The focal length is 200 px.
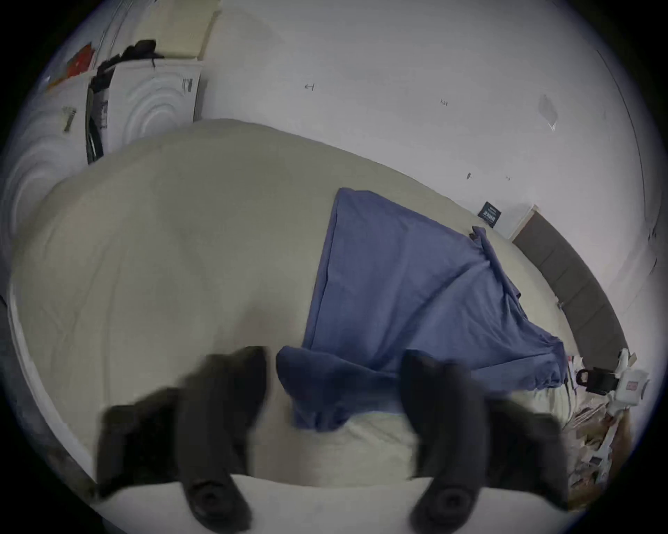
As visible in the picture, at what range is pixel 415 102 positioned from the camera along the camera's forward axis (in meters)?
0.678

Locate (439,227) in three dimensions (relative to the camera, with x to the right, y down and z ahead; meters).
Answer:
(0.257, -0.099, 0.435)

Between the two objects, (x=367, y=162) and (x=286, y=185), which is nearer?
(x=286, y=185)

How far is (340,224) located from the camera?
11.98 inches

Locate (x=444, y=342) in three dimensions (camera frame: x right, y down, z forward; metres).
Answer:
(0.140, 0.094, 0.214)

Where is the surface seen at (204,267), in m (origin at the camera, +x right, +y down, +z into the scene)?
(-0.132, -0.001, 0.173)

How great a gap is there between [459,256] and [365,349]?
1.086ft

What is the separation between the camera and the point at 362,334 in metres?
0.188

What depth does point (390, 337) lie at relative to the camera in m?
0.195

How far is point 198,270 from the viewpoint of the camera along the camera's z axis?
0.548 ft

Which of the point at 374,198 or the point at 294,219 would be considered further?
the point at 374,198

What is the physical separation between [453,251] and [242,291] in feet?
1.329

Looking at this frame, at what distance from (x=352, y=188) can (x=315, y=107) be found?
688 millimetres

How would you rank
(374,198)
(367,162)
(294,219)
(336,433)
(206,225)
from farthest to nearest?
(367,162) > (374,198) > (294,219) > (206,225) > (336,433)

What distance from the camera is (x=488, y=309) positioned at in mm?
285

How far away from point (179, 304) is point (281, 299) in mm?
98

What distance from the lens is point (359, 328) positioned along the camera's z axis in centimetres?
19.1

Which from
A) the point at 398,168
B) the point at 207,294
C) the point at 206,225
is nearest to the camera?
the point at 207,294

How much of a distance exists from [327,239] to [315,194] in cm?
13.5

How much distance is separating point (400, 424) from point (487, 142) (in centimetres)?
128.5

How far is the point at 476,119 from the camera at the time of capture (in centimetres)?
65.5

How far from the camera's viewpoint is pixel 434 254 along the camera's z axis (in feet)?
1.118
